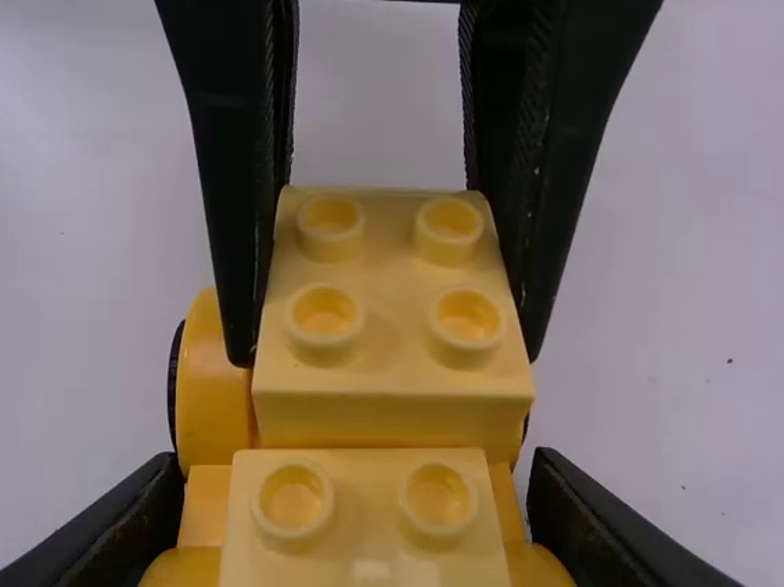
jaw tip to the yellow block at (391, 346) distance	1.4 inches
